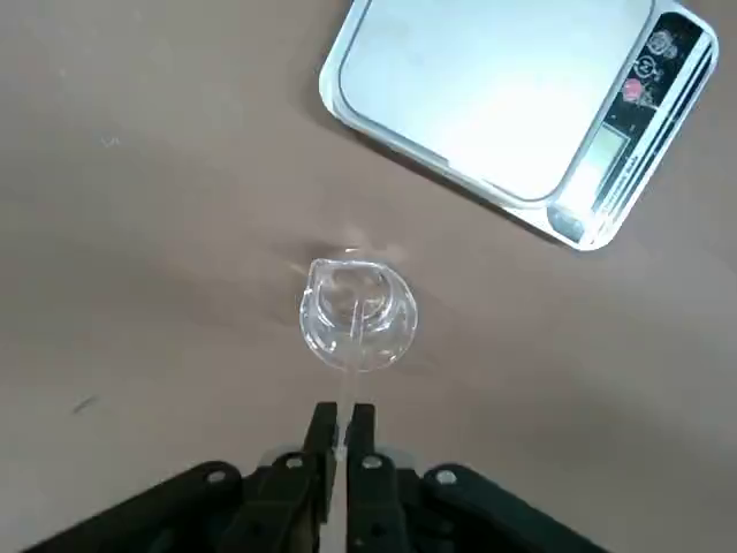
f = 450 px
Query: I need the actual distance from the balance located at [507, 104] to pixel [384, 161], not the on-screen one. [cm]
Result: 7.8
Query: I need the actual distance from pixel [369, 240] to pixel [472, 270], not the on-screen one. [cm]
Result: 7.2
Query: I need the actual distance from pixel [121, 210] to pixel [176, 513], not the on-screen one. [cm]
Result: 23.4
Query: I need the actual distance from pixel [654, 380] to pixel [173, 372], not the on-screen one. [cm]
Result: 34.0
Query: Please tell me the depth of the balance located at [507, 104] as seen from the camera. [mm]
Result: 244
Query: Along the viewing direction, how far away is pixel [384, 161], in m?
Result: 0.279
